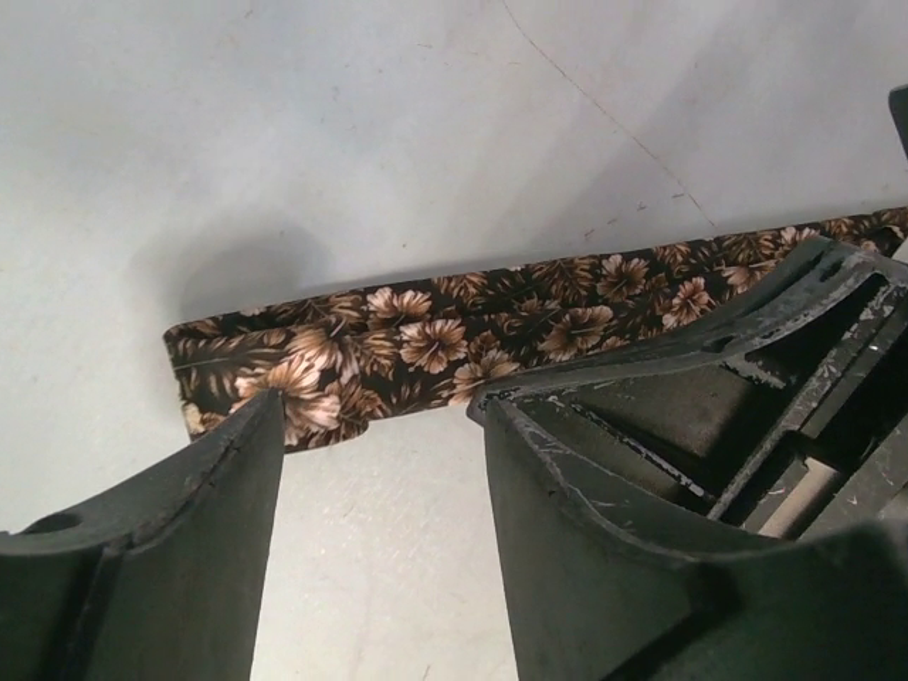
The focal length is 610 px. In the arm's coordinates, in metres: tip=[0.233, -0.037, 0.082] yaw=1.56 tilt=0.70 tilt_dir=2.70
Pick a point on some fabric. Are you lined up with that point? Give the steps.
Fabric: pixel (390, 362)
Spot straight below the gripper: (335, 367)
Gap right in the picture ~ 0.027 m
Gap up in the picture ~ -0.009 m
Picture right, in the arm's axes = (cos(yaw), sin(yaw)) = (cos(1.56), sin(1.56)) = (0.011, 1.000)
Picture up, in the arm's axes = (-sin(yaw), cos(yaw)) = (-1.000, 0.011)
Move = gap right * picture right + gap up * picture up = 0.027 * (0.011, 1.000) + (-0.009) * (-1.000, 0.011) = (0.009, 0.027) m
Target = tip + move = (0.233, -0.037) + (0.009, 0.027) = (0.242, -0.010) m
Distance to move = sqrt(0.009**2 + 0.027**2) = 0.028 m
Lined up (within 0.02 m)? 0.028 >= 0.02, so no
